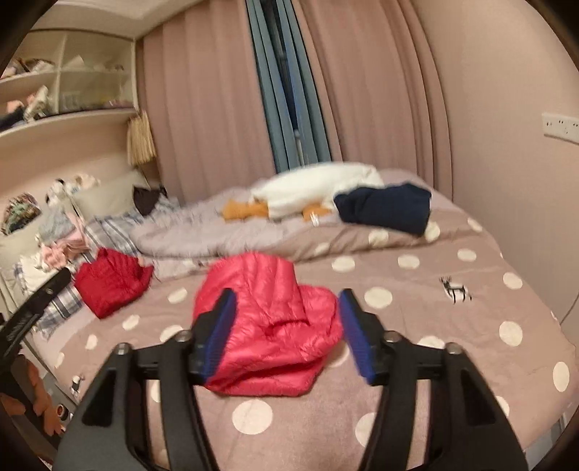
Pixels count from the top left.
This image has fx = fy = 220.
**Question:** Tell me the distance from the viewpoint to the point at (390, 368). Use cm. Tell me briefly.
**Answer:** 6.5 cm from the camera.

**Question:** how far between the point at (254, 301) and the point at (156, 120)
Use cm. Tell me briefly.
**Answer:** Around 177.9 cm, point to point.

**Question:** Check whether the distance from the camera to the point at (106, 253) is below 30 cm. Write 1 for yes and 0 for no.
**Answer:** 0

**Question:** How much more distant from the viewpoint is the point at (119, 331) than the point at (254, 301) (cm)? Tell me briefly.
**Answer:** Just about 9.7 cm.

**Question:** How long would a straight line from the point at (106, 253) to the point at (371, 417) be (cm)? Tell me briefly.
**Answer:** Approximately 101.7 cm.

**Question:** closest to cam between the point at (361, 198) and the point at (371, 417)? Tell me briefly.
**Answer:** the point at (371, 417)

